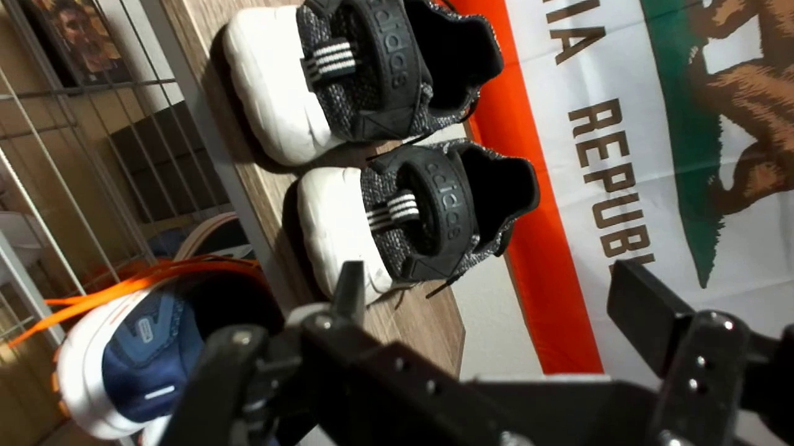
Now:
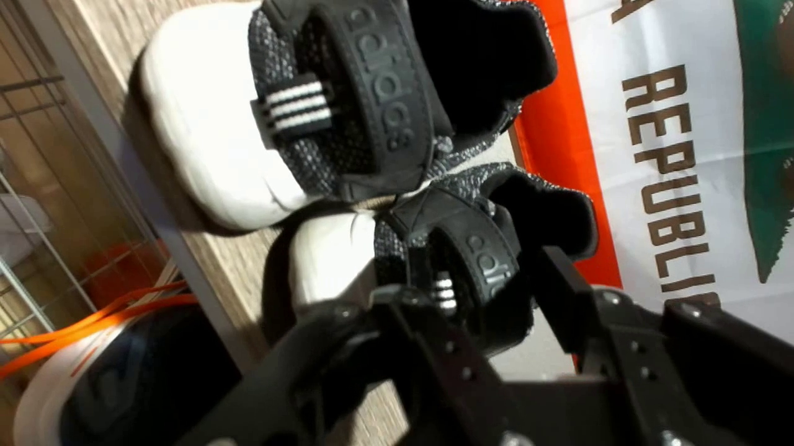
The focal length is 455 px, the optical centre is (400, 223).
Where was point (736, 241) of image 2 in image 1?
[675, 250]
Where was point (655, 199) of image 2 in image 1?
[604, 215]
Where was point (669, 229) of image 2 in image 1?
[618, 242]
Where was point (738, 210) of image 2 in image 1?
[675, 222]
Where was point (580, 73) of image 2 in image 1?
[534, 106]
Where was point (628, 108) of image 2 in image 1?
[574, 135]
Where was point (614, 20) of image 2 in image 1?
[558, 62]
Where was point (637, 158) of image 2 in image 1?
[586, 179]
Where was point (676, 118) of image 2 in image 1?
[616, 143]
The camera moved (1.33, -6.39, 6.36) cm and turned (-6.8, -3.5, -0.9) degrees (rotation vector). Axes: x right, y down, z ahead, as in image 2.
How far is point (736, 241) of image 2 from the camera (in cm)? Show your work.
Same point in image 1: (675, 250)
Lens distortion: small
Without the rotation = (675, 250) rotated by (6.8, 3.5, 0.9) degrees = (714, 201)
Shift in y = 201 - 241 = -40 px
Pixels from centre = 201 - 223 = -22 px
Depth = (focal length · move down - pixels from centre · move ahead) / shift = (455 · (-6.39) - (-22) · 6.36) / (-40) = (-2907.45 - (-139.92)) / (-40) = -2767.53 / (-40) = 69.2 cm
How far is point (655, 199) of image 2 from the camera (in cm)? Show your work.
Same point in image 1: (604, 215)
Lens distortion: small
Without the rotation = (604, 215) rotated by (6.8, 3.5, 0.9) degrees = (641, 163)
Shift in y = 163 - 199 = -36 px
Pixels from centre = 163 - 223 = -60 px
Depth = (focal length · move down - pixels from centre · move ahead) / shift = (455 · (-6.39) - (-60) · 6.36) / (-36) = (-2907.45 - (-381.6)) / (-36) = -2525.85 / (-36) = 70.2 cm
